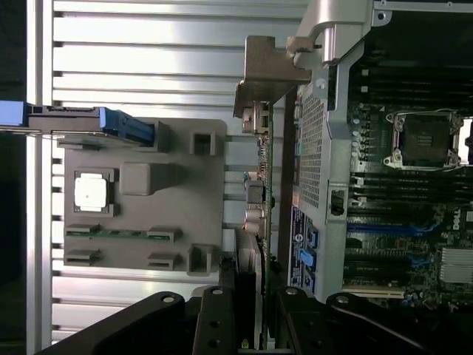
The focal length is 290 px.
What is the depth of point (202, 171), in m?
0.394
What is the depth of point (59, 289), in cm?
41.2
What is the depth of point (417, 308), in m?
0.375
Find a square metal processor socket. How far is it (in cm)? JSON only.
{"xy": [91, 185], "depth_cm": 38.1}
